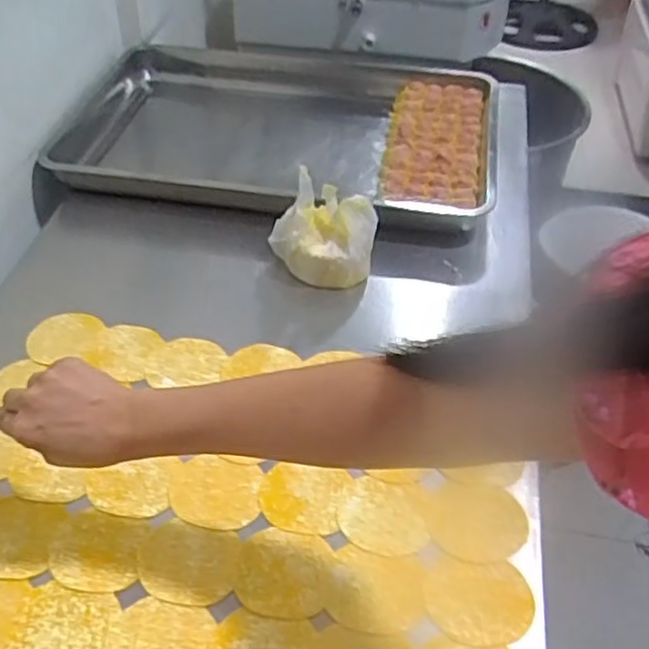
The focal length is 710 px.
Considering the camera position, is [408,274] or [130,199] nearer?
[408,274]

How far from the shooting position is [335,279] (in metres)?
0.812

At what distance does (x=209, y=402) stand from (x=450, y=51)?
108.4cm

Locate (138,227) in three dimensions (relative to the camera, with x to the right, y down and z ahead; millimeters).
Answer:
(-239, -122, 907)

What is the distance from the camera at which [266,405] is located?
458 millimetres

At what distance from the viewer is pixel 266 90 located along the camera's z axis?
1148 mm

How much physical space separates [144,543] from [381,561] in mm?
198

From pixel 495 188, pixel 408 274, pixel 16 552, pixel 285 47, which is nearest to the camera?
pixel 16 552

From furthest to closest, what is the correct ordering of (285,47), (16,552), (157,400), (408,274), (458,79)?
1. (285,47)
2. (458,79)
3. (408,274)
4. (16,552)
5. (157,400)

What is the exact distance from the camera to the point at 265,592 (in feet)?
1.781

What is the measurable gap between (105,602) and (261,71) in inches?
35.52

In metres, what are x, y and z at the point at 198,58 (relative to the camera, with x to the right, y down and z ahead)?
(-0.207, -0.426, 1.184)

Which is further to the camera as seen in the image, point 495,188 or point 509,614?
point 495,188

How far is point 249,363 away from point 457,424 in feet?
1.243

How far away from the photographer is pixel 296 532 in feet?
1.917

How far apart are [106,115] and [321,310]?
533 mm

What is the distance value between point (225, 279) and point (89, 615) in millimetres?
415

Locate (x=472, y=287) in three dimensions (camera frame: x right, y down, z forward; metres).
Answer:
(0.166, -0.039, 0.820)

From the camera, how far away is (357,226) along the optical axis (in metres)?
0.804

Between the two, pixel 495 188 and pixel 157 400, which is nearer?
pixel 157 400

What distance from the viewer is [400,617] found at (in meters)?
0.529

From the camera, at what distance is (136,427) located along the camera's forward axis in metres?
0.484

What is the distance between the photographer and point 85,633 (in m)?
0.511
